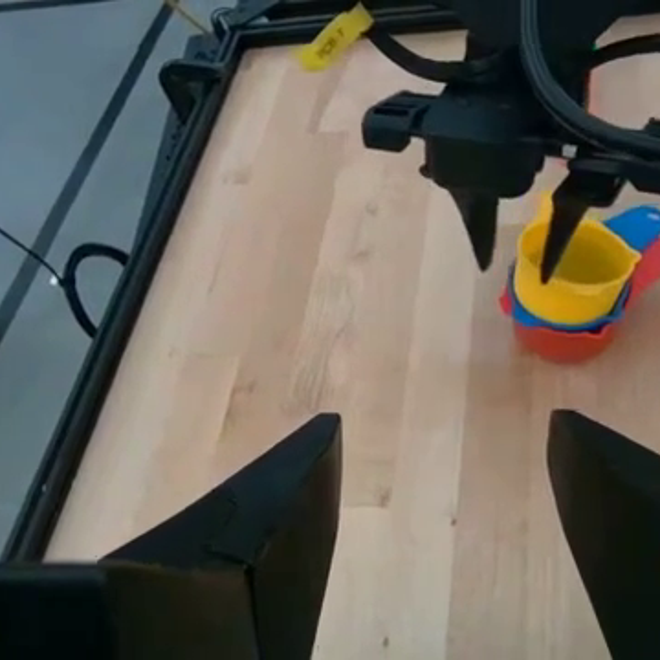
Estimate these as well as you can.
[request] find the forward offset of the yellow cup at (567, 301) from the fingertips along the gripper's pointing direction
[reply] about 0.278m
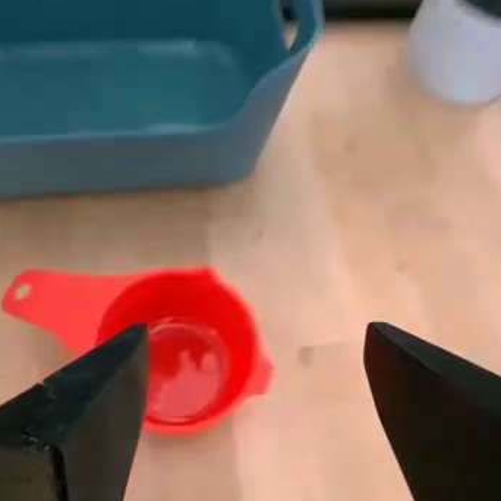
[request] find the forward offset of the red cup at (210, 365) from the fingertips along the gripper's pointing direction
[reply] about 0.144m
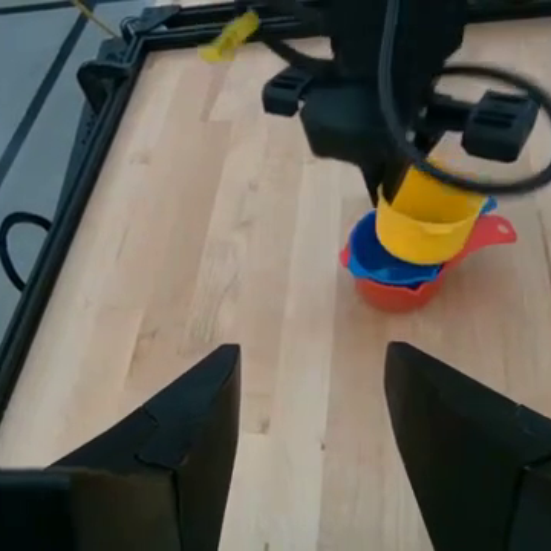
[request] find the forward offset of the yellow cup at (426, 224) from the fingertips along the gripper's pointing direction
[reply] about 0.247m
